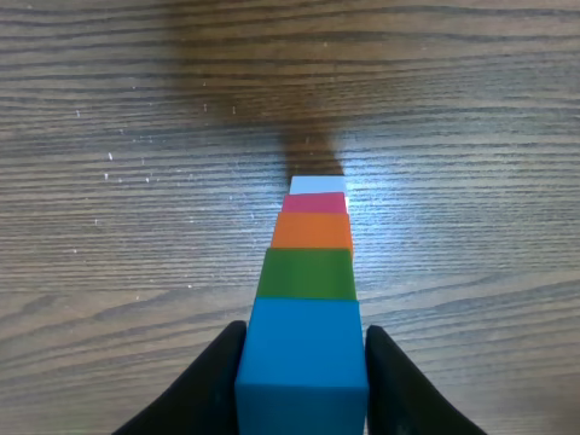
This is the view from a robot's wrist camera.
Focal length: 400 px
The estimated depth of the orange cube at (313, 230) from the camera is 0.124 meters.
Depth comparison of the spot at (152, 317) and the table at (63, 144): the farther is the spot at (152, 317).
Looking at the green cube at (305, 272) and the blue cube at (303, 344), what sits nearer the lens is the blue cube.
